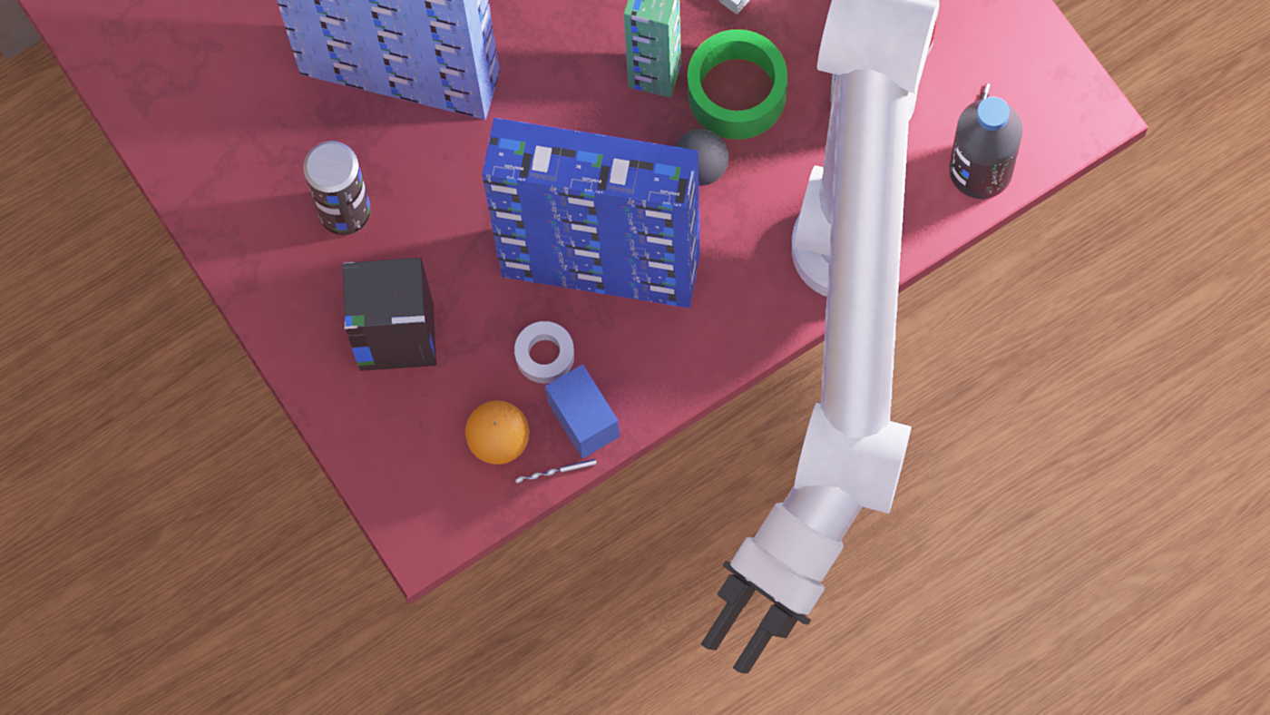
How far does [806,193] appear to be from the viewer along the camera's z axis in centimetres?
318.1

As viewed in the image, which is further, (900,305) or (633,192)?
(900,305)

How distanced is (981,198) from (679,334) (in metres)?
0.33

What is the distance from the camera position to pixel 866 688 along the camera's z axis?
4.13 meters

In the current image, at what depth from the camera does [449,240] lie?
10.896 ft

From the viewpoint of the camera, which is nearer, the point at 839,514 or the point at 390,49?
the point at 839,514

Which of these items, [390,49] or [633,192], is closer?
[633,192]

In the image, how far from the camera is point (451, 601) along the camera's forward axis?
417.3 cm

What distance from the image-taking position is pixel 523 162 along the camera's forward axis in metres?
3.03

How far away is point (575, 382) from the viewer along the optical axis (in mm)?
3213

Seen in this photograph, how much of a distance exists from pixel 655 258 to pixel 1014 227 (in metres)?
1.24

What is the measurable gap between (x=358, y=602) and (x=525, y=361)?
0.99 metres

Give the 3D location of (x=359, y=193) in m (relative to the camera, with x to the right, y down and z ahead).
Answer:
(-0.271, -0.161, 3.248)

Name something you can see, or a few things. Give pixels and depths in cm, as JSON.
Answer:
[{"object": "ball", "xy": [708, 153], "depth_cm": 328.4}, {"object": "can", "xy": [337, 188], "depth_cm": 320.0}]

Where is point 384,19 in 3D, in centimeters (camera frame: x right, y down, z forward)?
(-24.1, -32.4, 317.0)

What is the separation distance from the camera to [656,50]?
3250 mm

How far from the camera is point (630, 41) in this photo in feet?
10.65

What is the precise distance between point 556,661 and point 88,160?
0.92 metres
